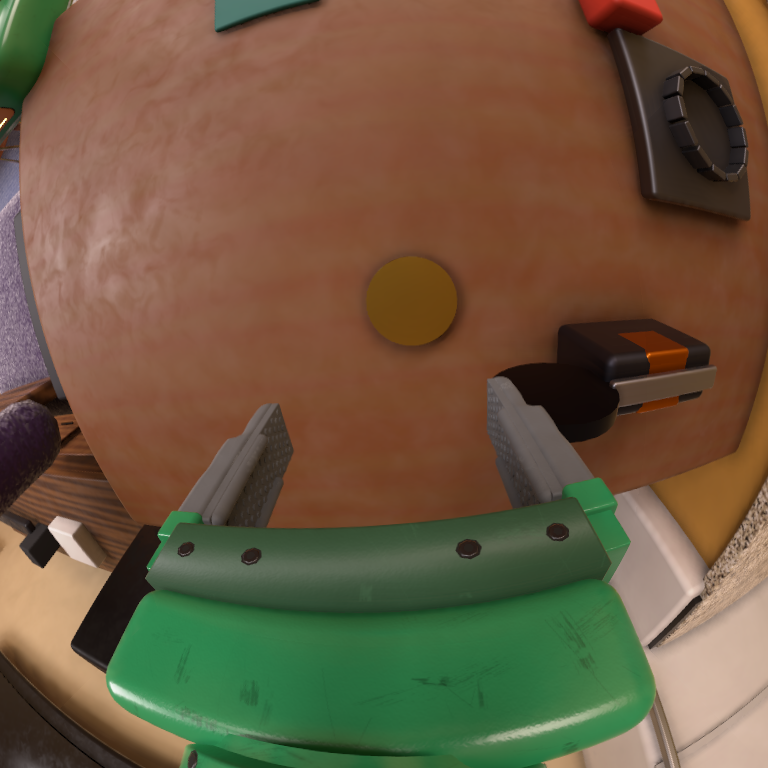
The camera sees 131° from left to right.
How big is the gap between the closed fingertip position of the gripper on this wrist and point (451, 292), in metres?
0.14

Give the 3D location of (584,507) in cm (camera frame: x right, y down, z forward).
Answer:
(4.8, 2.9, 6.6)

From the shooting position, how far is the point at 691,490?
1.446ft

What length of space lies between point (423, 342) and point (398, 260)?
69 millimetres

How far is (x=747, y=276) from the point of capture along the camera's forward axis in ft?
0.72

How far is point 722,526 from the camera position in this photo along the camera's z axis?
1.108ft

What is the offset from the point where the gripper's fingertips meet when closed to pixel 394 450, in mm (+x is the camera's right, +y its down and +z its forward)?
(10, 50, 171)

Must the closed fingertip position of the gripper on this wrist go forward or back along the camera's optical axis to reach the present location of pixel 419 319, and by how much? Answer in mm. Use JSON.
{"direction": "forward", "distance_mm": 109}

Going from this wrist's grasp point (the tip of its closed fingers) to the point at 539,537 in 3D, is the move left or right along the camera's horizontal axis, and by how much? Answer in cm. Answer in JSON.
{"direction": "right", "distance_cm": 2.9}

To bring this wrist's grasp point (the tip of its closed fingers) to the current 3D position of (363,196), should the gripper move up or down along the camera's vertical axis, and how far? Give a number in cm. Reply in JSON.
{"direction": "up", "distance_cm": 16.0}

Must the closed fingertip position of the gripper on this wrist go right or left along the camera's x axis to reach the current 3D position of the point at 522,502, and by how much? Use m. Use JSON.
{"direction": "right", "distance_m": 0.046}

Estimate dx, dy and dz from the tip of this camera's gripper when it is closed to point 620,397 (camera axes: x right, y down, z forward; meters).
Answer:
(0.159, -0.007, 0.033)

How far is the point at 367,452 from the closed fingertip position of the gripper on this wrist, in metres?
0.18

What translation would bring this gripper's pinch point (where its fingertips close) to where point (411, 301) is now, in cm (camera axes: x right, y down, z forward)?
(2.1, -8.0, 10.3)

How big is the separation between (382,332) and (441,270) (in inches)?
2.69

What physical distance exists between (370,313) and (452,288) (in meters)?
0.07

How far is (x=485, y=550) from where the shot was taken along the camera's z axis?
54 mm

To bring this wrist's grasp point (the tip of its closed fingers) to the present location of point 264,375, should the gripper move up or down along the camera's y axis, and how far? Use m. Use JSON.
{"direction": "up", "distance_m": 0.023}

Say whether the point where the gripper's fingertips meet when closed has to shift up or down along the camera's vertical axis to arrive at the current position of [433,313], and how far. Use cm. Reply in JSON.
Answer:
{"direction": "up", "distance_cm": 7.1}

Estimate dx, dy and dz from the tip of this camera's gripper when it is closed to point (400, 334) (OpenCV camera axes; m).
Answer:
(0.013, -0.055, 0.115)
